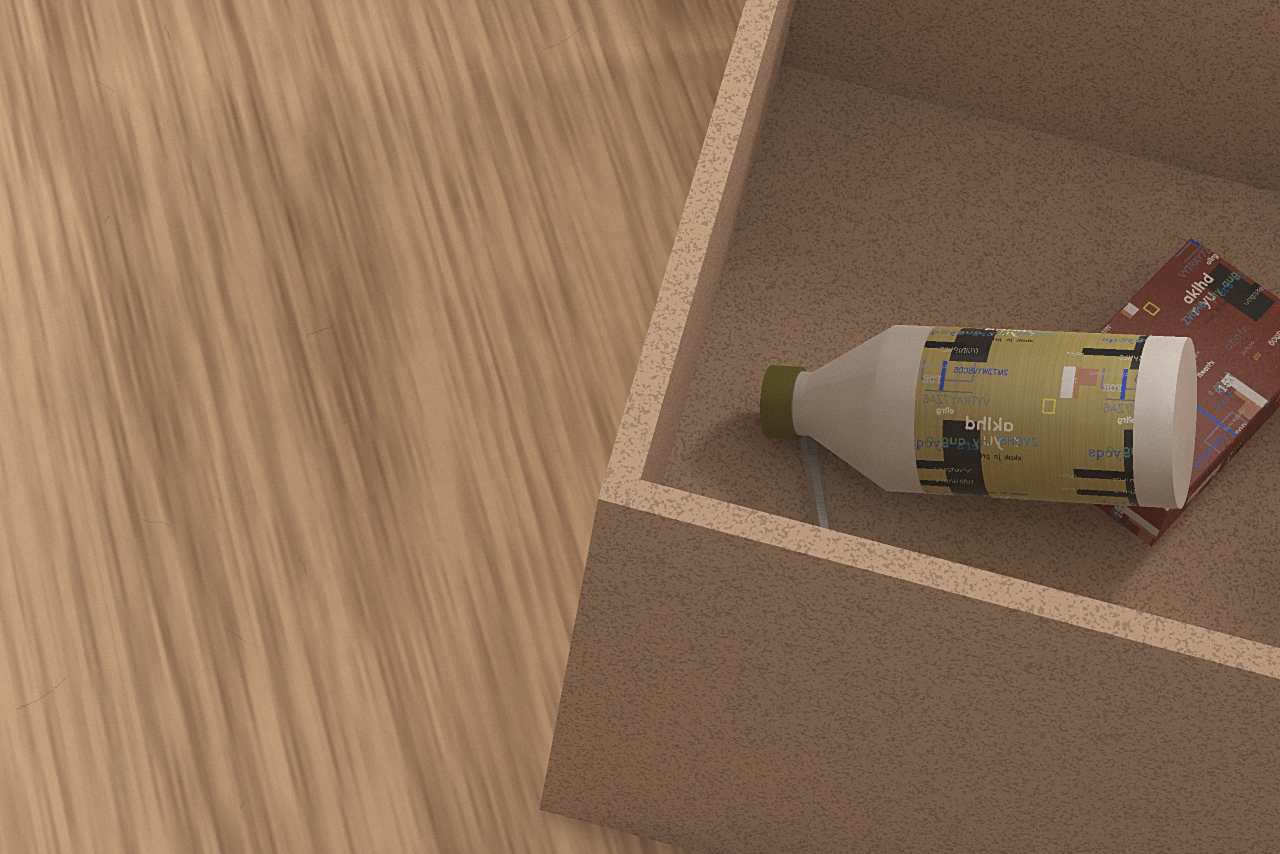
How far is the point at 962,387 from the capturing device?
1.164 meters

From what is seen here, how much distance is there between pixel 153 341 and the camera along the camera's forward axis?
48.36 inches

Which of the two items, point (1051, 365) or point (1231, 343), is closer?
point (1051, 365)

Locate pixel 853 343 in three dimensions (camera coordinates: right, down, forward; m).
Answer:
(0.090, -0.035, 1.264)

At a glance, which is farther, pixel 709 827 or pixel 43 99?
pixel 43 99

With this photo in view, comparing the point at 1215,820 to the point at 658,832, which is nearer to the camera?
the point at 1215,820

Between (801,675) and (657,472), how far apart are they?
135 mm

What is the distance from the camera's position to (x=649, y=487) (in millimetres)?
953

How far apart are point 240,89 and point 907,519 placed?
13.78 inches

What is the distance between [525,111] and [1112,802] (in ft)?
1.476

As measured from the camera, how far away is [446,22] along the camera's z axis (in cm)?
134.2

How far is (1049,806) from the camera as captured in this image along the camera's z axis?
3.406 feet

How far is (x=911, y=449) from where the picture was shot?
1.173m

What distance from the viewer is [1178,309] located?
126.0 centimetres

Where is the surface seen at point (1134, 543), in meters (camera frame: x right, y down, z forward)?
(0.202, 0.048, 1.224)

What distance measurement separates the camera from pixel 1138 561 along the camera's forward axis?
4.000 ft

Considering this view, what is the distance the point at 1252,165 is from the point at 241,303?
0.450 m
